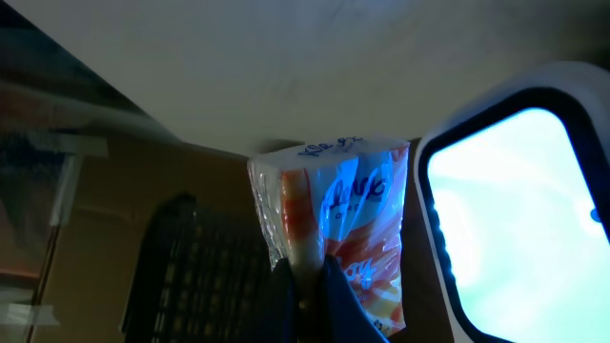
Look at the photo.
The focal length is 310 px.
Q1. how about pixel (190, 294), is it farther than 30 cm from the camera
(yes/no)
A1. yes

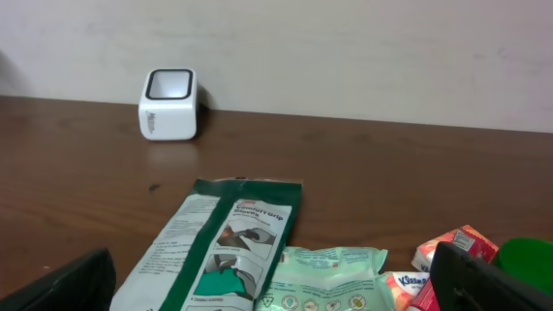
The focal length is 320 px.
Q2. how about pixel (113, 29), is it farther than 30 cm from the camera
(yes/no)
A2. yes

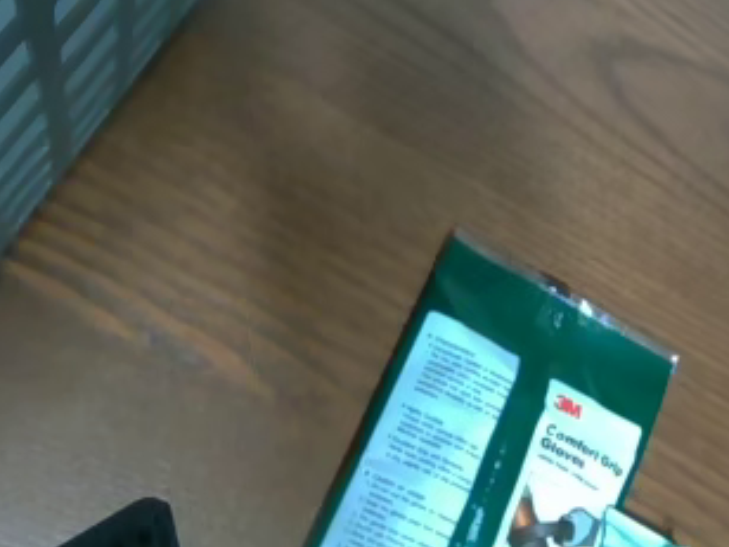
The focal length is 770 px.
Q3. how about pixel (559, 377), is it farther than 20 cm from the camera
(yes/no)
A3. yes

